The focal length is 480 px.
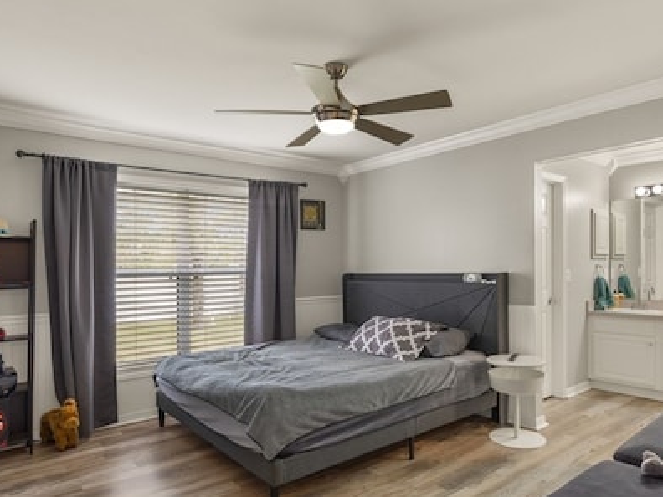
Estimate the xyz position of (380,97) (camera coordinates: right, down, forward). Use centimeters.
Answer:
(37, -109, 349)

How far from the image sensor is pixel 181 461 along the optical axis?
11.3 feet

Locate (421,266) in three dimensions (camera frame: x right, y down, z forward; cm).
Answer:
(95, 19, 494)

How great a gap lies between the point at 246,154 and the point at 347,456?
3.22 m

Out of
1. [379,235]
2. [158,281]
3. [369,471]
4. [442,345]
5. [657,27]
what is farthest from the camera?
[379,235]

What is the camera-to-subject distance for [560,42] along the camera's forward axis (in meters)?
2.58

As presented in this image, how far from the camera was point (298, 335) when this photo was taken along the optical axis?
5407mm

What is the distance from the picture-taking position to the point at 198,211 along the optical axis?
486 centimetres

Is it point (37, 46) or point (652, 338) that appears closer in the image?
point (37, 46)

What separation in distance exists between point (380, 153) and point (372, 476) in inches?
129

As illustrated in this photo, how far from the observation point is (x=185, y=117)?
400 cm

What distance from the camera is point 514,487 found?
9.34 ft

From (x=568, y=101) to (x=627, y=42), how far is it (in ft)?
3.21

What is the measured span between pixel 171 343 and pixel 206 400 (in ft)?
5.32

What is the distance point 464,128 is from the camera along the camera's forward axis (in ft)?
14.0

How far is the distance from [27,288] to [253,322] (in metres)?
1.98

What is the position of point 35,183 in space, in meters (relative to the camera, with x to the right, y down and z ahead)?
(-2.34, -0.52, 4.01)

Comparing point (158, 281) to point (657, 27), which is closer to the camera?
point (657, 27)

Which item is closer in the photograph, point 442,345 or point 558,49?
point 558,49

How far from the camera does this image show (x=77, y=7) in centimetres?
238

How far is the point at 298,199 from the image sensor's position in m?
5.48

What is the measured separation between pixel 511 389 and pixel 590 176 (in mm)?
2776

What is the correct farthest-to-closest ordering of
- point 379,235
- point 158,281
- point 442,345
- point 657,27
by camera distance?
point 379,235 > point 158,281 > point 442,345 > point 657,27
